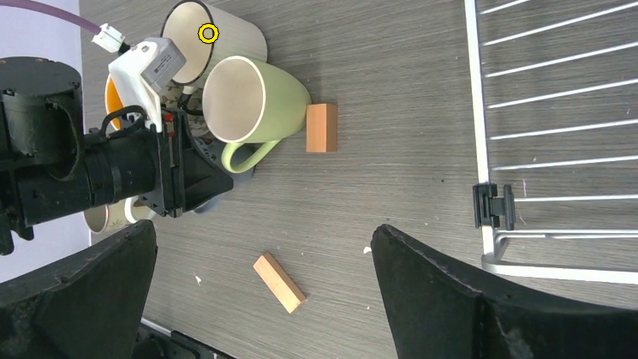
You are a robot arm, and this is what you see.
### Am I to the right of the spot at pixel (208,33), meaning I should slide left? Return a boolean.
True

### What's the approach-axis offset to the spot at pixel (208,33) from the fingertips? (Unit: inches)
Approx. 11.5in

